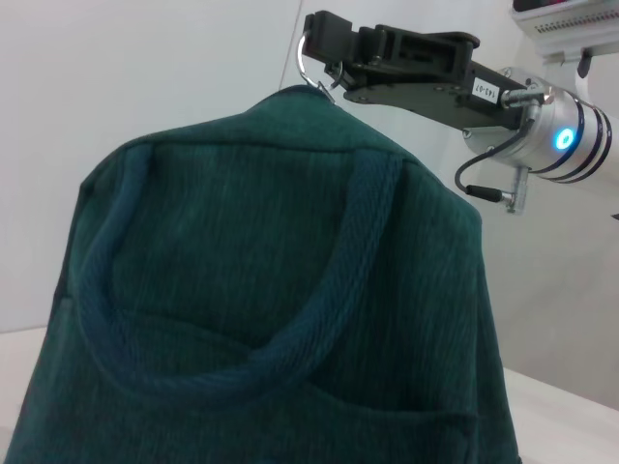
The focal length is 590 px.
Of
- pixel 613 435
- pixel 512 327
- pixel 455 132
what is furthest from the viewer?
pixel 512 327

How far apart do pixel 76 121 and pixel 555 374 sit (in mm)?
1373

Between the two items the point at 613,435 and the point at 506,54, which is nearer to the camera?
the point at 613,435

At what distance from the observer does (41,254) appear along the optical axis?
47.6cm

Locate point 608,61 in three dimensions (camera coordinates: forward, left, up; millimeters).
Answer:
(1454, -747, 425)

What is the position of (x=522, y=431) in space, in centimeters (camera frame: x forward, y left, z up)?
(56.8, -20.9, -18.8)

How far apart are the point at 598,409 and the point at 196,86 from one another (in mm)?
599

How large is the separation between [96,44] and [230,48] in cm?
16.1

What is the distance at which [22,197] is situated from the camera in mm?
447

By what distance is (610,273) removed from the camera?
1.445 m

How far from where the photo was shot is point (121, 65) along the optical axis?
48.7 centimetres

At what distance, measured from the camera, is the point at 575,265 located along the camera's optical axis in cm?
147.8

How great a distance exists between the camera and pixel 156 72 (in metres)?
0.521

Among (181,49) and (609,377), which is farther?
(609,377)

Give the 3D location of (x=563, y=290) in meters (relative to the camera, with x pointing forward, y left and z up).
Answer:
(1.488, -0.651, -0.140)

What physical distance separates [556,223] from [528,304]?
0.709ft

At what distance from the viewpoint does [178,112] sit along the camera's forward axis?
0.557 meters

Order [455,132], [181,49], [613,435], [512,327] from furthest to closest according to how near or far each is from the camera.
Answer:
[512,327]
[455,132]
[613,435]
[181,49]

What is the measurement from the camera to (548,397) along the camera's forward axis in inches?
27.73

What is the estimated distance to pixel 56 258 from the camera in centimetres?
49.0

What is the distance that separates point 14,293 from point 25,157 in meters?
0.109

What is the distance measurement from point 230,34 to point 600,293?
122.8cm

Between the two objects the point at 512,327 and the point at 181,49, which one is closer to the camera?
the point at 181,49
